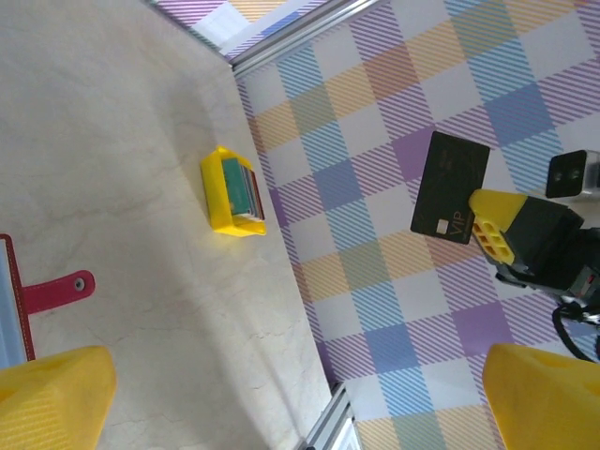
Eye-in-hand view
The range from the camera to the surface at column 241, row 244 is 584 millimetres.
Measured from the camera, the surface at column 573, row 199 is 316 millimetres away.
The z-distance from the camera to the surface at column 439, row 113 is 701 millimetres.
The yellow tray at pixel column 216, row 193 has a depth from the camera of 525 millimetres.
